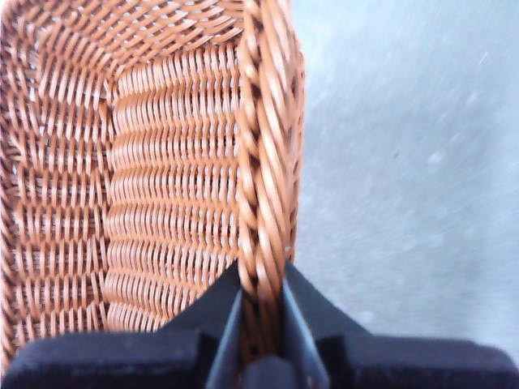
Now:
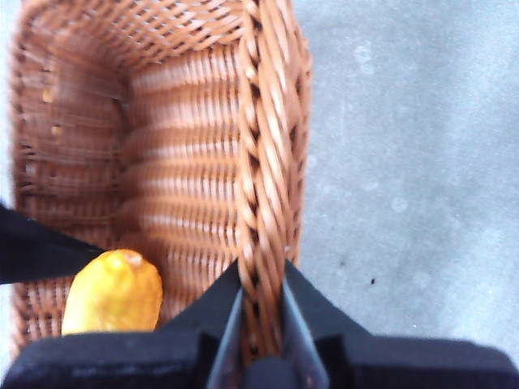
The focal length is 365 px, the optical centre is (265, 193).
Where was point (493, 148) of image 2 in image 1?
[362, 253]
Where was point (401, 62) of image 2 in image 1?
[300, 196]
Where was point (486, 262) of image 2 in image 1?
hidden
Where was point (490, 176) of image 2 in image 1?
[362, 272]
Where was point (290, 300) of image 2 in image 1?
on the gripper
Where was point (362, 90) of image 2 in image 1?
hidden
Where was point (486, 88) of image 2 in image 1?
[355, 212]
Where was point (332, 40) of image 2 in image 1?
hidden
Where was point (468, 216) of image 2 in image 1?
[350, 303]
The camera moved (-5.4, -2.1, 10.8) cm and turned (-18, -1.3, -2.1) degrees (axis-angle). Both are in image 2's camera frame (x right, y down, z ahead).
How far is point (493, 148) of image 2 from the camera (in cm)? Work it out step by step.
Match in image 1: (362, 253)
Lens distortion: small
Without the rotation = (362, 253) rotated by (18, 1.3, 2.1) degrees = (370, 141)
Disparity in x = 370 - 493 = -123 px
Pixels from centre = 370 - 265 = 105 px
Depth = (focal length * move right - pixels from centre * move ahead) / disparity = (365 * (-5.4) - 105 * 10.8) / (-123) = (-1971 - 1134) / (-123) = -3105 / (-123) = 25.2 cm
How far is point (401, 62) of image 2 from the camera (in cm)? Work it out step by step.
Match in image 1: (300, 196)
Lens distortion: small
Without the rotation = (300, 196) rotated by (18, 1.3, 2.1) degrees = (312, 79)
Disparity in x = 312 - 401 = -89 px
Pixels from centre = 312 - 265 = 47 px
Depth = (focal length * move right - pixels from centre * move ahead) / disparity = (365 * (-5.4) - 47 * 10.8) / (-89) = (-1971 - 507.6) / (-89) = -2478.6 / (-89) = 27.8 cm
